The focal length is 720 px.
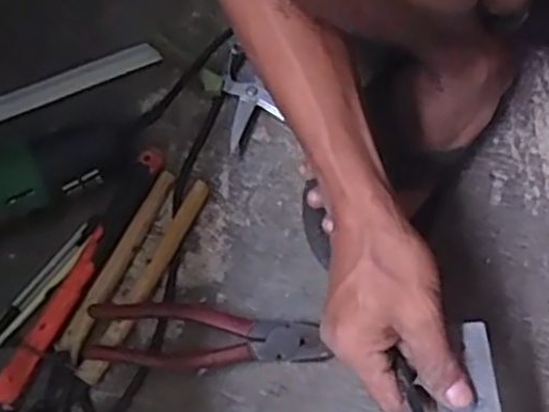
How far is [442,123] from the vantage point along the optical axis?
0.578m

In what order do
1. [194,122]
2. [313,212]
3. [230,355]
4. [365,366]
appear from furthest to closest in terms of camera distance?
[194,122] → [313,212] → [230,355] → [365,366]

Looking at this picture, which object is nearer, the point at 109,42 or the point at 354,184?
the point at 354,184

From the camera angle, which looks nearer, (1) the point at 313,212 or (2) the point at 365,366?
(2) the point at 365,366

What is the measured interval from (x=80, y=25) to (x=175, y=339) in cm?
34.7

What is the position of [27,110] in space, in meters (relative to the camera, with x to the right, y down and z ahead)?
(-0.225, -0.087, 0.670)

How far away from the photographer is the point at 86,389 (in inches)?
21.84

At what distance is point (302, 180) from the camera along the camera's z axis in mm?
632

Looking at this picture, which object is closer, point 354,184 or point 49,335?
point 354,184

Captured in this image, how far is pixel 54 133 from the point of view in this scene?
25.20 inches

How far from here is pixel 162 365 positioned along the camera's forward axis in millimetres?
559

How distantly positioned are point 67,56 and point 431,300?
1.504 ft

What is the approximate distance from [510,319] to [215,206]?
262 mm

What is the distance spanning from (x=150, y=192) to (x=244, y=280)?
11.2 cm

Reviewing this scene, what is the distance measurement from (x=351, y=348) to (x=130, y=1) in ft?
1.568

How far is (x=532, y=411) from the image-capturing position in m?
0.530

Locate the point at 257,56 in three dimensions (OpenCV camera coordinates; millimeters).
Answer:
(-11, -94, 453)

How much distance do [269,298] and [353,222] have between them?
0.592 feet

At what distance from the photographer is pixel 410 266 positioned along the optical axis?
16.31 inches

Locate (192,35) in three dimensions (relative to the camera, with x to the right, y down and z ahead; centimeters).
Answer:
(-8.1, -16.7, 71.4)

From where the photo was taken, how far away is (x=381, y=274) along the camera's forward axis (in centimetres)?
41.0

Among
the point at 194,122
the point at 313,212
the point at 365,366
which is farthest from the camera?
the point at 194,122

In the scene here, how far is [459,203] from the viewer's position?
60.8 centimetres
